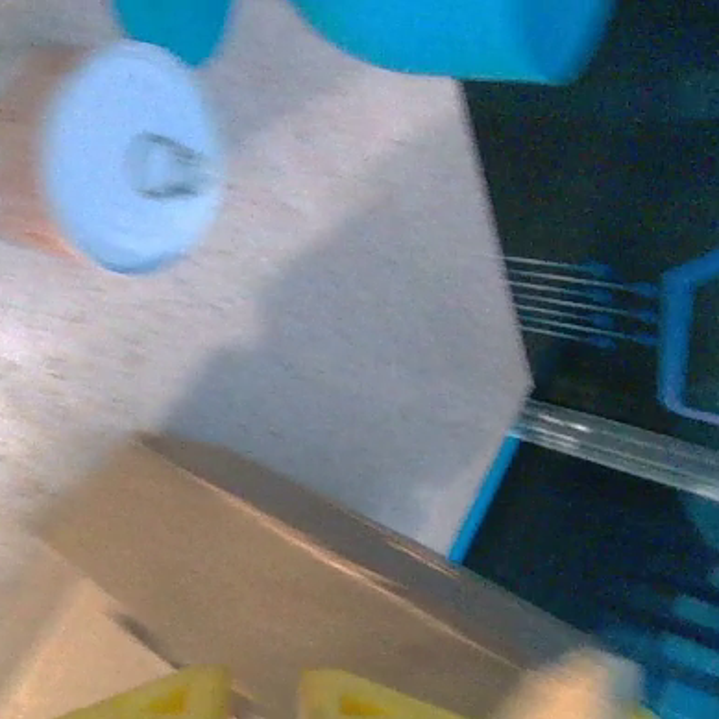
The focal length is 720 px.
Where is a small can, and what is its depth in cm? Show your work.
Location: (91, 146)
Endpoints: (80, 48), (96, 264)
Size in the image = sqrt((96 - 80)^2 + (264 - 48)^2) = 217 px
Physical size ≈ 6.5 cm
Depth = focal length * physical size / size in the image = 720 * 6.5 / 217 = 21.6 cm
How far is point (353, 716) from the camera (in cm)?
7.5
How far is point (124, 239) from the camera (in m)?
0.248
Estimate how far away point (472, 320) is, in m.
0.646
